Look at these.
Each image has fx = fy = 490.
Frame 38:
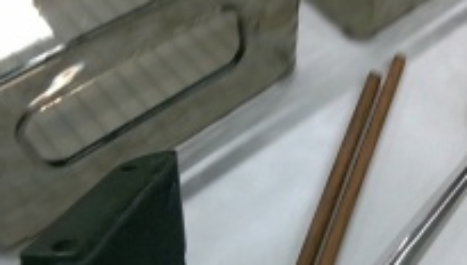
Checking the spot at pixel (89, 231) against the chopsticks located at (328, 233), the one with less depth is the spot at pixel (89, 231).
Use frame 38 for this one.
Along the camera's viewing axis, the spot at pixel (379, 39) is 24.9 centimeters out.
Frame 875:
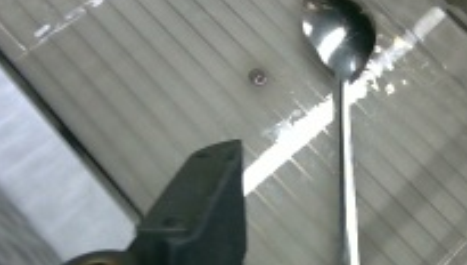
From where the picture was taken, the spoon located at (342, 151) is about 21.3 centimeters away.
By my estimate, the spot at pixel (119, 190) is 21.4 centimeters from the camera.
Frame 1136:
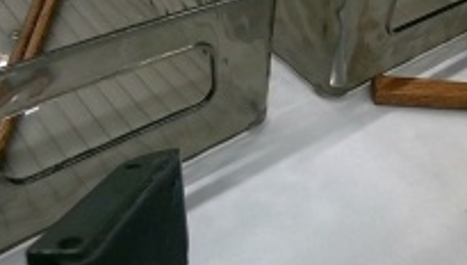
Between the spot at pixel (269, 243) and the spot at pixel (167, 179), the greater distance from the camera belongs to the spot at pixel (269, 243).
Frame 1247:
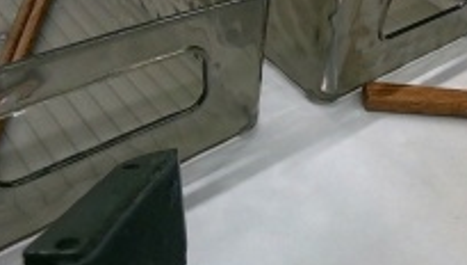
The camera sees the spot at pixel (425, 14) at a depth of 33.3 centimeters.
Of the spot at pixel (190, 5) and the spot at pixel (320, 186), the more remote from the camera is the spot at pixel (190, 5).
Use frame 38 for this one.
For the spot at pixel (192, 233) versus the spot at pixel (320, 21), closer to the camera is the spot at pixel (192, 233).
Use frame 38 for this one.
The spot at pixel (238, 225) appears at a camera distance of 19.8 centimeters.
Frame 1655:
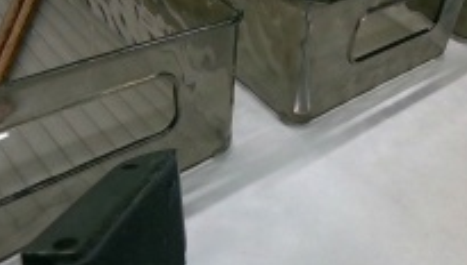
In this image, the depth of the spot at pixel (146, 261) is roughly 8.6 centimeters.
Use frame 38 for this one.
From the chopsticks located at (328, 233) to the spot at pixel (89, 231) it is 13.3 centimeters.
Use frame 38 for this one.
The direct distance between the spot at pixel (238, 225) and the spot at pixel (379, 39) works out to 12.3 centimeters.
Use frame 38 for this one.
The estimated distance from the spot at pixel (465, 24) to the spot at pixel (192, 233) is 18.1 centimeters.
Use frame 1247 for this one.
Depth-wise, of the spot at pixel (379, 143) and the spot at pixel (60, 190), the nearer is the spot at pixel (60, 190).
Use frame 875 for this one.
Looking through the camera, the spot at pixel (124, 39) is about 23.9 centimeters away.
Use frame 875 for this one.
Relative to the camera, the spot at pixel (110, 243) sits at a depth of 20.3 centimeters.
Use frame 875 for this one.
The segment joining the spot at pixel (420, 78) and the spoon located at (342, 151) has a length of 5.5 centimeters.
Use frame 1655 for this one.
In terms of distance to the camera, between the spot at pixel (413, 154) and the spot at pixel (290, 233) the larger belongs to the spot at pixel (413, 154).
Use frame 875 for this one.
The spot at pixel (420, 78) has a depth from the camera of 22.6 centimeters.
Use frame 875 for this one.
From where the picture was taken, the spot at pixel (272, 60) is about 23.2 centimeters away.
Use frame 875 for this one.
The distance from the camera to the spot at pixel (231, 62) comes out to 23.3 centimeters.
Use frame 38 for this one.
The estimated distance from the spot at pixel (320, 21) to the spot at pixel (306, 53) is 2.4 centimeters.
